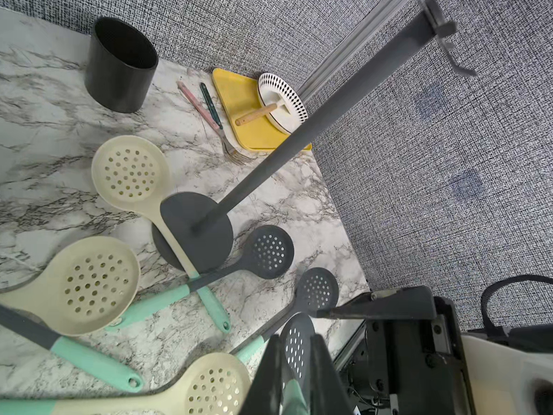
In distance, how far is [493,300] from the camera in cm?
56.1

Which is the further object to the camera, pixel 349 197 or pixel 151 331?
pixel 349 197

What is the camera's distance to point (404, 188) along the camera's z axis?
666mm

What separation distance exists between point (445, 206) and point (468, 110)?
226mm

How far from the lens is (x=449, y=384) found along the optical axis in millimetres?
129

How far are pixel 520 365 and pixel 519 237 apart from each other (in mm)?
614

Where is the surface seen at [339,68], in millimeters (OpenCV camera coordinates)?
(207, -417, 751)

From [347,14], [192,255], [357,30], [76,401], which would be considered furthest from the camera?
[357,30]

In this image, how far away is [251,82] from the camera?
0.676 meters

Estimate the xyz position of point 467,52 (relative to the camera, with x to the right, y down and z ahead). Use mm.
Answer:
(456, -345, 537)

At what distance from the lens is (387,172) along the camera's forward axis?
0.692m

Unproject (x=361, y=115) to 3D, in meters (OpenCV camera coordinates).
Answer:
(0.268, -0.266, 0.721)

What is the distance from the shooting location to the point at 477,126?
542mm

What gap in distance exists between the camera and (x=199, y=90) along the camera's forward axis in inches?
21.44

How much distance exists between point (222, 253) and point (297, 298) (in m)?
0.188

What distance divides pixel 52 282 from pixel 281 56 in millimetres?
665

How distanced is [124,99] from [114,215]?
6.87 inches

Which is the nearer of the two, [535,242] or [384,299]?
[384,299]

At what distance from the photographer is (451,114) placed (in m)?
0.573

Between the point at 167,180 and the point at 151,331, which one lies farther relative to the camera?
the point at 167,180

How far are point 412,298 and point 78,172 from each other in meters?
0.418

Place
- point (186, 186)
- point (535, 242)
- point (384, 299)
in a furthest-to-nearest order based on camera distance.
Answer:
1. point (535, 242)
2. point (186, 186)
3. point (384, 299)

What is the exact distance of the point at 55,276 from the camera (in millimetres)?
282
